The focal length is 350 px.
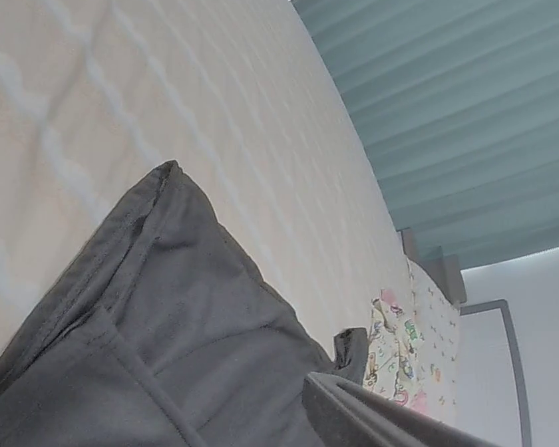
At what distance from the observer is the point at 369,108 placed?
1680mm

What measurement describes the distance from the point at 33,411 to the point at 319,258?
465 millimetres

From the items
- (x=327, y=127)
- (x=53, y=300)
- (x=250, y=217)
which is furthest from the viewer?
(x=327, y=127)

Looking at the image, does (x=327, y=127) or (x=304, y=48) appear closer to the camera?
(x=327, y=127)

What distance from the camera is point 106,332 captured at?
0.17 meters

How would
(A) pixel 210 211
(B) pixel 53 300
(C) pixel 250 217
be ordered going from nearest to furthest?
(B) pixel 53 300, (A) pixel 210 211, (C) pixel 250 217

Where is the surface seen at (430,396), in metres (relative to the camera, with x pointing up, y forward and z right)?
(-0.591, 1.200, 0.570)

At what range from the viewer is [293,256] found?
461mm

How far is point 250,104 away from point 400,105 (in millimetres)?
1386

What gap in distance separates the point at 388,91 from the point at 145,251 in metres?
1.65

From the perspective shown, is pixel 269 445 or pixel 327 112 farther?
pixel 327 112

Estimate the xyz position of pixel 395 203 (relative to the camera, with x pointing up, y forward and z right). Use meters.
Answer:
(0.106, 1.972, 0.638)

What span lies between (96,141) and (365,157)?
49.57 inches

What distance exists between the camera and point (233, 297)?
28.7cm

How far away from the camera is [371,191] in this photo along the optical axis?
4.082 feet

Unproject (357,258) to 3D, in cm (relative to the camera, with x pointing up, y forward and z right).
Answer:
(-7.5, 79.7, 17.3)

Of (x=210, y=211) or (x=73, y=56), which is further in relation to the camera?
(x=210, y=211)

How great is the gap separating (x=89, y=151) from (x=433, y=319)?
155.9cm

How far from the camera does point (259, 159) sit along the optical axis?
442mm

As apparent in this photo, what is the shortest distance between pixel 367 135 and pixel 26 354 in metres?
1.80

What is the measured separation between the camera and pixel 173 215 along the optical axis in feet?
0.82

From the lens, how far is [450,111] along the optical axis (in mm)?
1614

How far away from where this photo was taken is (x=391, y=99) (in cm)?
163.5
